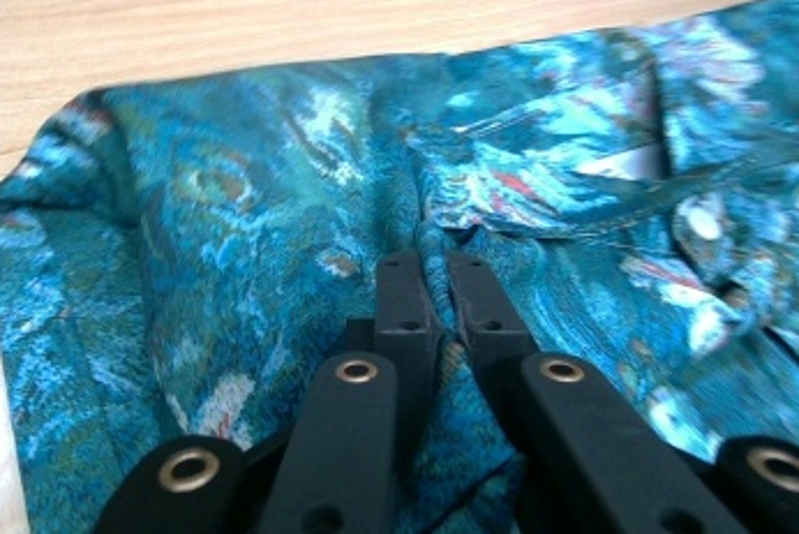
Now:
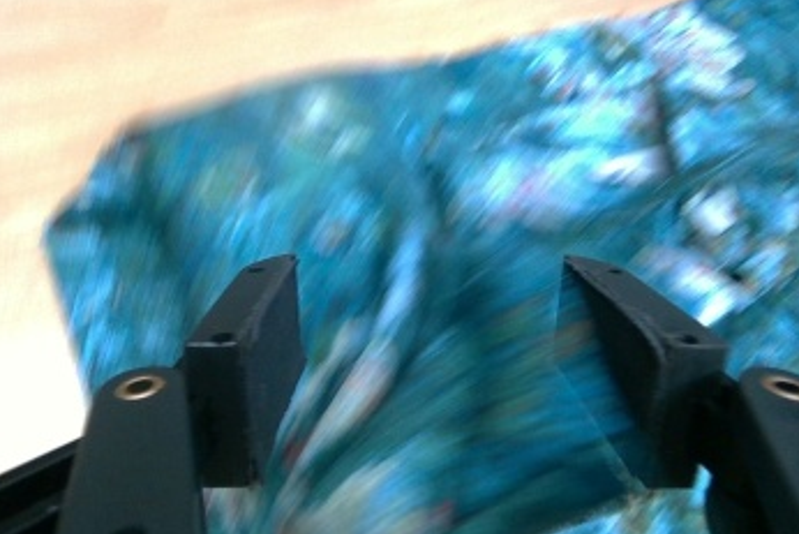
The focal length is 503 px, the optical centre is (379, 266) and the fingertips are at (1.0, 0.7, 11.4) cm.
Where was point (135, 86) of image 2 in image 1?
[94, 61]
